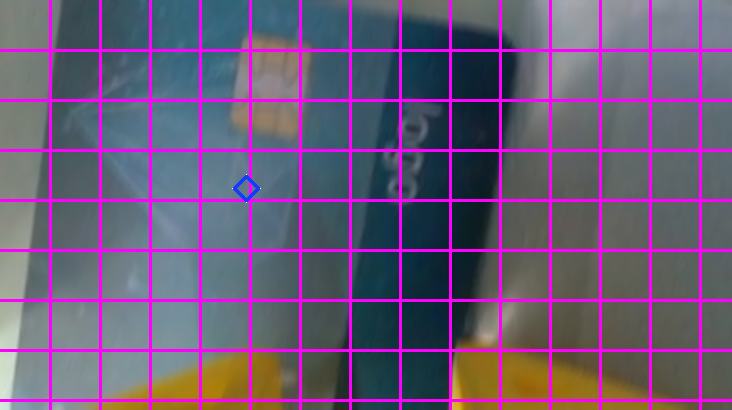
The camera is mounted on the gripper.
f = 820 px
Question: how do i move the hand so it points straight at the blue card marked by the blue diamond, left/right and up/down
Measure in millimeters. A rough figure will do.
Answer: left by 14 millimeters / up by 18 millimeters

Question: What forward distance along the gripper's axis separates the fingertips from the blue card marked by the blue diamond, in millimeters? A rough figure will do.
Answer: 15 millimeters

